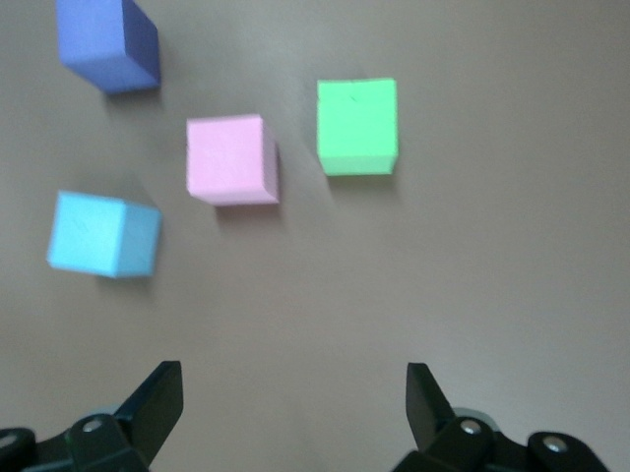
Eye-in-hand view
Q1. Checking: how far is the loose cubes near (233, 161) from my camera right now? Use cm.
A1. 30 cm

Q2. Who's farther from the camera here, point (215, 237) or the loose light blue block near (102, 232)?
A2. point (215, 237)

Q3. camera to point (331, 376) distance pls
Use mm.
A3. 347 mm

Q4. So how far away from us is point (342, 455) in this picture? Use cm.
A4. 34 cm

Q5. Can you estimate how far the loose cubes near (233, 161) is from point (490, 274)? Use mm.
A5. 242 mm

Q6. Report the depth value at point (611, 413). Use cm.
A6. 32 cm

